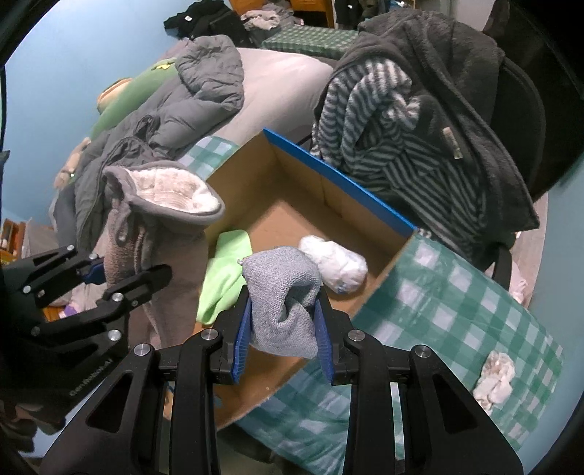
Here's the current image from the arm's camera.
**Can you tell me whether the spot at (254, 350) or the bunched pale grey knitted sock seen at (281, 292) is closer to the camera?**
the bunched pale grey knitted sock seen at (281, 292)

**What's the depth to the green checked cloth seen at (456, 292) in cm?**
24.1 cm, roughly.

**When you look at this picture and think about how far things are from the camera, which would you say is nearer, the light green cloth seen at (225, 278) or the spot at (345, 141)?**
The light green cloth seen at (225, 278) is nearer the lens.

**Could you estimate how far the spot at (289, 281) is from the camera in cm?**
10.2 cm from the camera.

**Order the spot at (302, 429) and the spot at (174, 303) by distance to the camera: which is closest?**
The closer one is the spot at (174, 303).

